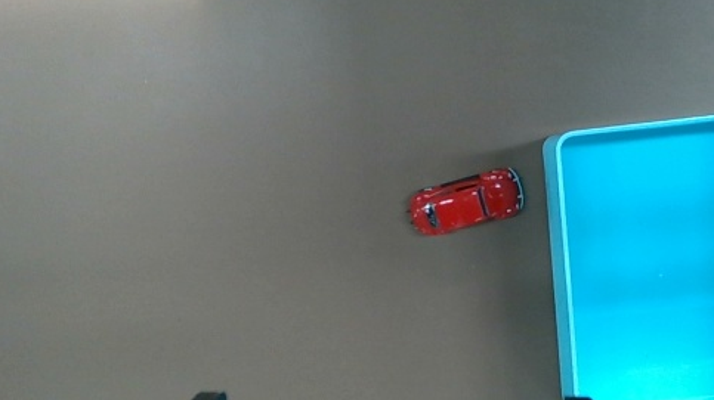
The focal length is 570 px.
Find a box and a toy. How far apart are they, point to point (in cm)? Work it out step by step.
Box: pixel (702, 273), depth ≈ 56.5 cm
Toy: pixel (466, 202), depth ≈ 52.3 cm
Difference in the image plane ≈ 24.7 cm
Depth difference = 56.5 - 52.3 = 4.2 cm
Distance = √(difference in the image plane² + depth difference²) = √(24.7² + 4.2²) = 25.1 cm
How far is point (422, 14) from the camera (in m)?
0.52
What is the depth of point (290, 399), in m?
0.57
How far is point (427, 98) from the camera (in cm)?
53.3
